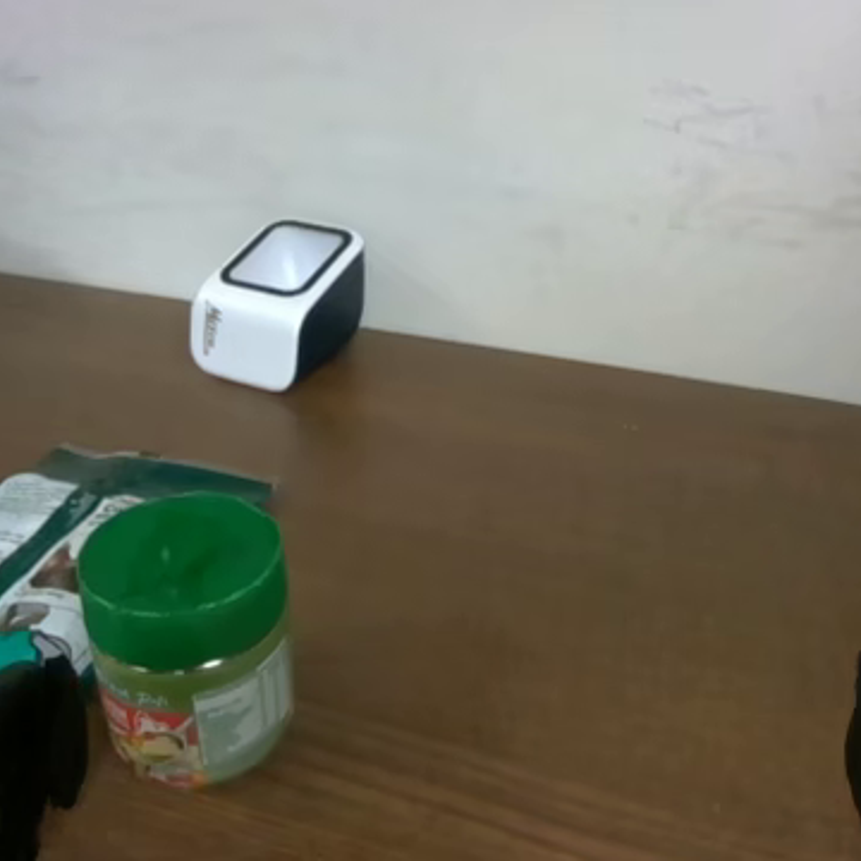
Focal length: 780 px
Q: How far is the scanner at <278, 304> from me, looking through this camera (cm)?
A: 53.0
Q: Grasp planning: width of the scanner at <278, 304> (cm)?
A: 12.3
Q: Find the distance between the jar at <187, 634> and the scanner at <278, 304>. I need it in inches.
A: 13.0
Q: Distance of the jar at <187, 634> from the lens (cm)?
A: 23.7
